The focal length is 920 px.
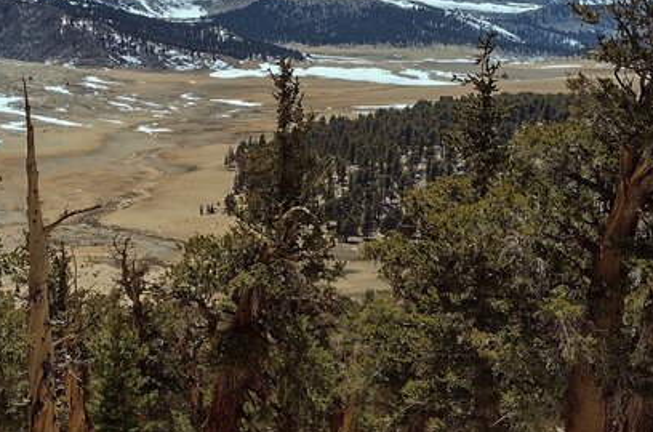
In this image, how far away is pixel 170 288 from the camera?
50.6 ft

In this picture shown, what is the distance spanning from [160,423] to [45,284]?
6.39 m

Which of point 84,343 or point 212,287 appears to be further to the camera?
point 84,343

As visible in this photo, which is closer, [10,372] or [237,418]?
[237,418]

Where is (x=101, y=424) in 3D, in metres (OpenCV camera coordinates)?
(-2.79, 2.58, 11.60)

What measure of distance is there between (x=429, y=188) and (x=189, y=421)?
286 inches

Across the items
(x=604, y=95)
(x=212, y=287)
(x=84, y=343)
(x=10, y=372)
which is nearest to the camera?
(x=604, y=95)

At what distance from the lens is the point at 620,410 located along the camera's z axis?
12557 millimetres

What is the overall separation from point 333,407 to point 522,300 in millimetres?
17780

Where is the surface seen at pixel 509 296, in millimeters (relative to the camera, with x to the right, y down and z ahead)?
(2700, 1179, 13621)

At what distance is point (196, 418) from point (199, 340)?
394 cm

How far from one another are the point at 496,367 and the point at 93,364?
596 cm

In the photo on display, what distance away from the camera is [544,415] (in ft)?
43.2

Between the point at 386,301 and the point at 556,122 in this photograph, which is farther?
the point at 386,301

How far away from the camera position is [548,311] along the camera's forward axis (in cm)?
1155

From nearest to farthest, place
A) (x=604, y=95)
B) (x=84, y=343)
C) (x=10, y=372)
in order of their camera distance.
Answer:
(x=604, y=95)
(x=84, y=343)
(x=10, y=372)

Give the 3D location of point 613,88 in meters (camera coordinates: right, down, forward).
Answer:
(3.76, -1.67, 11.89)

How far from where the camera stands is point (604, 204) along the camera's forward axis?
1317 cm

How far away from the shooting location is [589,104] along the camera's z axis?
11804 mm

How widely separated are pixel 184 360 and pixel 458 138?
29.9 feet

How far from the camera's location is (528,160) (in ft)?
40.6

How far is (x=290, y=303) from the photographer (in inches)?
583

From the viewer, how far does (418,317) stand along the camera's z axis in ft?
53.9
